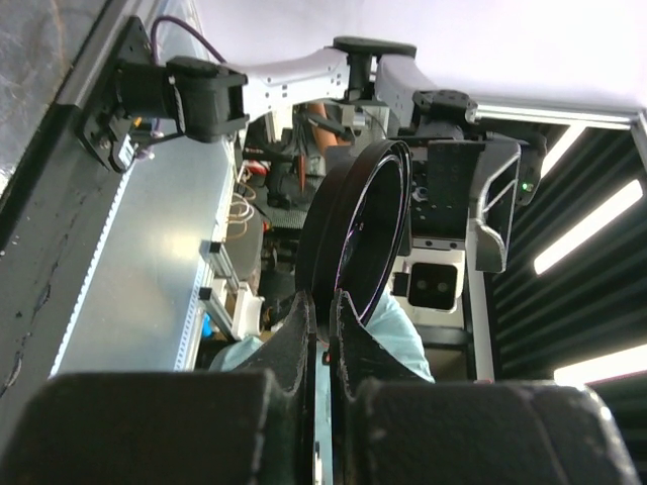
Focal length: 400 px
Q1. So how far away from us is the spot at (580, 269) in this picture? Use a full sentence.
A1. The picture puts the spot at (580, 269) at a depth of 2.580 metres.

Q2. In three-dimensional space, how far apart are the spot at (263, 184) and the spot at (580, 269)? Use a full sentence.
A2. Measured point to point, the spot at (263, 184) and the spot at (580, 269) are 3.076 metres apart.

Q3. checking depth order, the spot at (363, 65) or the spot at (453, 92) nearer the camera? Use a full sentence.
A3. The nearer to the camera, of the spot at (363, 65) and the spot at (453, 92), is the spot at (453, 92).

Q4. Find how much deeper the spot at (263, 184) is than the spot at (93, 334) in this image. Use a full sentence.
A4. The spot at (263, 184) is more remote from the camera than the spot at (93, 334) by 3.886 metres.

